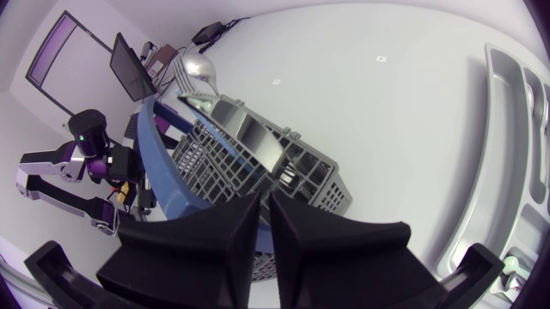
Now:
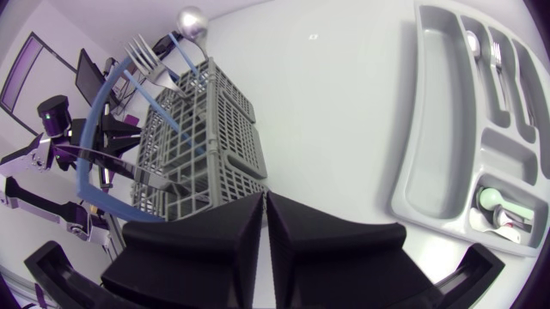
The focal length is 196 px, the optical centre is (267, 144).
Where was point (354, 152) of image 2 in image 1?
[414, 205]
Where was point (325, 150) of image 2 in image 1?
[387, 198]
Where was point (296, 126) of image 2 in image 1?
[362, 165]
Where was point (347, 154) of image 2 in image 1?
[407, 206]
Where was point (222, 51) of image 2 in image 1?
[275, 54]
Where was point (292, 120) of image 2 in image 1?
[357, 157]
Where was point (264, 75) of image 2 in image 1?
[327, 95]
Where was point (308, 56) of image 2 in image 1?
[376, 82]
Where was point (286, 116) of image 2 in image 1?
[351, 151]
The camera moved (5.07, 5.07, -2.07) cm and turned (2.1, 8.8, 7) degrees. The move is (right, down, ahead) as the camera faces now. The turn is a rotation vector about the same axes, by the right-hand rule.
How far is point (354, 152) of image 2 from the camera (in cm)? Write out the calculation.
In image 1: (414, 205)
Lens distortion: too large to triangulate
Estimated depth ≈ 22.3 cm
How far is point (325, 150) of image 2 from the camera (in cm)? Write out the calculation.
In image 1: (387, 198)
Lens distortion: too large to triangulate
Estimated depth ≈ 24.3 cm
